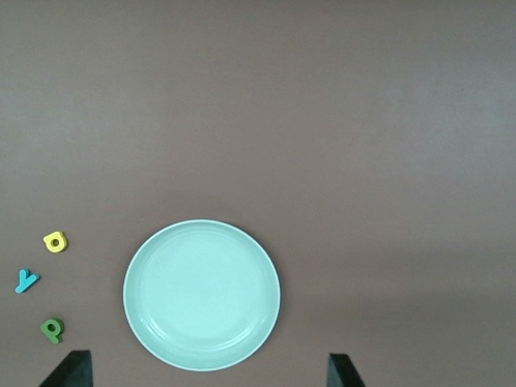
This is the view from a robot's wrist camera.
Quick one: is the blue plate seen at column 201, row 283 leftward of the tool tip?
Yes.
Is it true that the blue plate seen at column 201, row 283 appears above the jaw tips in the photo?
Yes.
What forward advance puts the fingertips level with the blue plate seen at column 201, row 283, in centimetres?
35.7
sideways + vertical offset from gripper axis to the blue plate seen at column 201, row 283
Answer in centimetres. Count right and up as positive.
[-3.6, -6.9]
